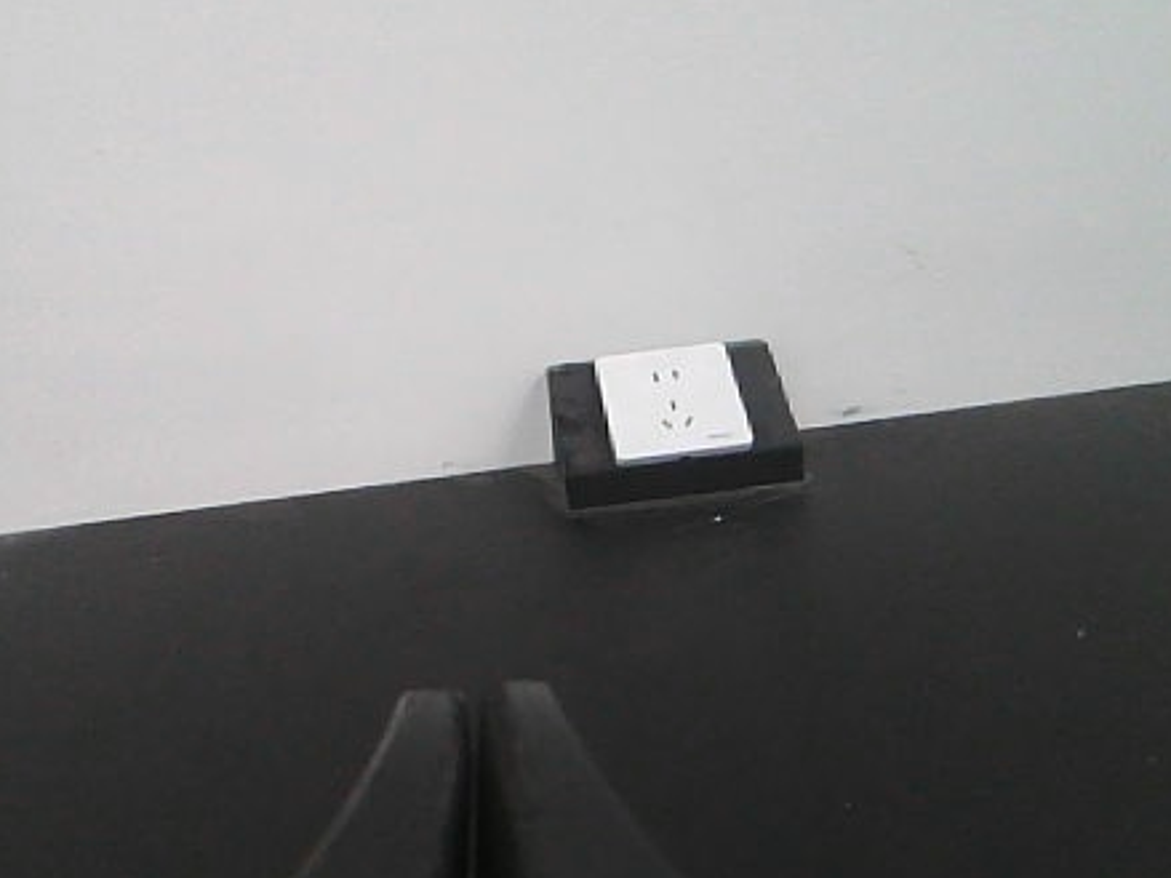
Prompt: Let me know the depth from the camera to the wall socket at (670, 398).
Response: From the viewpoint of this photo, the wall socket at (670, 398) is 82.7 centimeters away.

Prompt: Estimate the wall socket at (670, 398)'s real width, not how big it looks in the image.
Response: The wall socket at (670, 398) measures 8.4 centimeters across.

